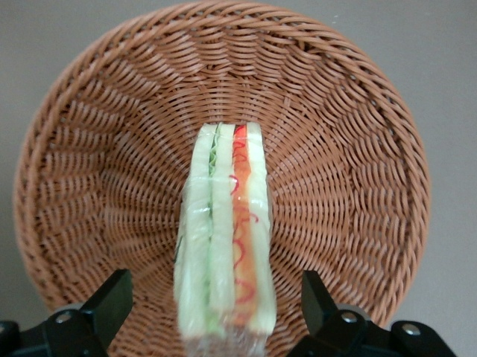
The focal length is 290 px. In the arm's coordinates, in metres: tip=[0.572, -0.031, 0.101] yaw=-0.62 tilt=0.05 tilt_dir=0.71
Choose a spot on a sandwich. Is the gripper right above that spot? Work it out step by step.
Sandwich: pixel (223, 237)
Going straight down, the gripper lands at: (219, 274)
Gap right in the picture ≈ 0.003 m
Gap up in the picture ≈ 0.023 m
Picture right, in the arm's axes = (cos(yaw), sin(yaw)) = (cos(-0.62), sin(-0.62)) = (0.814, -0.581)
Picture up, in the arm's axes = (-sin(yaw), cos(yaw)) = (0.581, 0.814)
Move = gap right · picture right + gap up · picture up = 0.003 · (0.814, -0.581) + 0.023 · (0.581, 0.814) = (0.016, 0.017) m
Goal = tip + move = (0.572, -0.031) + (0.016, 0.017) = (0.588, -0.014) m
Length of the move = √(0.016² + 0.017²) = 0.023 m
Lined up (within 0.02 m)? 0.023 ≥ 0.02, so no
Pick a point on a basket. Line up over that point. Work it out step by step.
Basket: pixel (358, 149)
Going straight down, the gripper lands at: (219, 274)
Gap right in the picture ≈ 0.108 m
Gap up in the picture ≈ 0.069 m
Picture right, in the arm's axes = (cos(yaw), sin(yaw)) = (cos(-0.62), sin(-0.62)) = (0.814, -0.581)
Picture up, in the arm's axes = (-sin(yaw), cos(yaw)) = (0.581, 0.814)
Move = gap right · picture right + gap up · picture up = 0.108 · (0.814, -0.581) + 0.069 · (0.581, 0.814) = (0.128, -0.007) m
Goal = tip + move = (0.572, -0.031) + (0.128, -0.007) = (0.700, -0.038) m
Length of the move = √(0.128² + (-0.007)²) = 0.128 m
Already lined up (within 0.02 m)? 0.128 ≥ 0.02, so no
